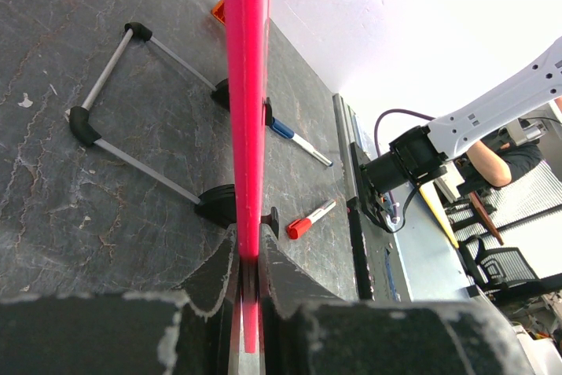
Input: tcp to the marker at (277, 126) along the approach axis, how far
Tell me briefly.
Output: The axial distance from the jaws to the marker at (277, 126) is 252 millimeters.
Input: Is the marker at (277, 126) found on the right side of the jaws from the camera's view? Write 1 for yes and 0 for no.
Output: 1
